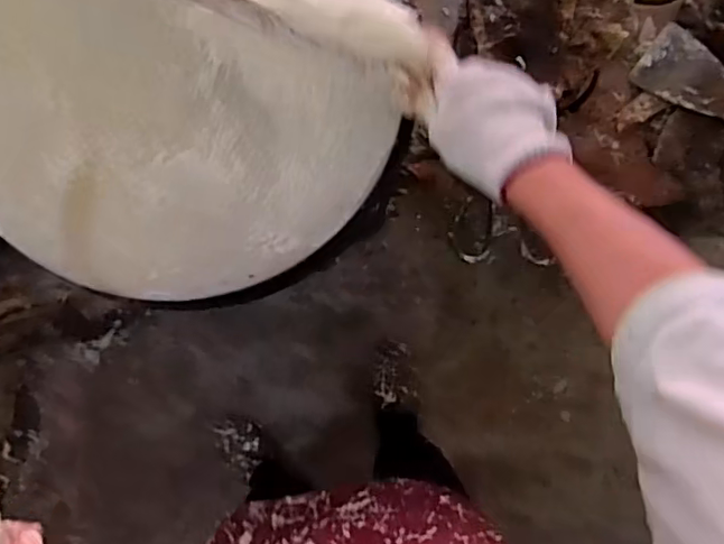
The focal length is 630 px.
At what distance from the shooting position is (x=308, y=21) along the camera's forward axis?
19.50 inches

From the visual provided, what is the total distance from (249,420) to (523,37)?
97.0 cm

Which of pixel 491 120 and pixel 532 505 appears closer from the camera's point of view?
pixel 491 120

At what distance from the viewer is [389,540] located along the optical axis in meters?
0.646

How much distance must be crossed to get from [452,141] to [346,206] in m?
0.111

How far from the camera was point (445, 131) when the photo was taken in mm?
485

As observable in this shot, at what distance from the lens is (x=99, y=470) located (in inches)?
53.17

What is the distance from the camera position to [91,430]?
135.1 centimetres

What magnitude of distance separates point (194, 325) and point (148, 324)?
9.4cm

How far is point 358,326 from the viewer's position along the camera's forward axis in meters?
1.374

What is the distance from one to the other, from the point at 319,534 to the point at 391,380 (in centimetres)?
61.7

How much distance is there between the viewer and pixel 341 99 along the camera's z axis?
1.737 ft

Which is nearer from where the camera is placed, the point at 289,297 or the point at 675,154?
the point at 675,154

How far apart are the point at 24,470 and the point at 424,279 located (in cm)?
91.0

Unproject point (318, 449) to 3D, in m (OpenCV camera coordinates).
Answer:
(-0.089, 0.373, 1.375)

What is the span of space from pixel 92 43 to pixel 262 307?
86.4 cm

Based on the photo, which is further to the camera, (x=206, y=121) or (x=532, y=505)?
(x=532, y=505)

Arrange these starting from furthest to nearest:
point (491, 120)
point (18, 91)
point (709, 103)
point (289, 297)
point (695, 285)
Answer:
point (289, 297) > point (709, 103) > point (18, 91) > point (491, 120) > point (695, 285)

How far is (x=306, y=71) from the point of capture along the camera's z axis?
1.703 feet

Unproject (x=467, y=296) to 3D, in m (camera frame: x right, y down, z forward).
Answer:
(0.231, 0.052, 1.360)

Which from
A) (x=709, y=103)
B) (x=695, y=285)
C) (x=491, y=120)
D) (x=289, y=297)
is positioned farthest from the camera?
(x=289, y=297)

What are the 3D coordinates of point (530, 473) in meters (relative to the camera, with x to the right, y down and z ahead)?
(0.357, 0.422, 1.339)

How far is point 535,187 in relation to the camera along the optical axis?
43.6 centimetres
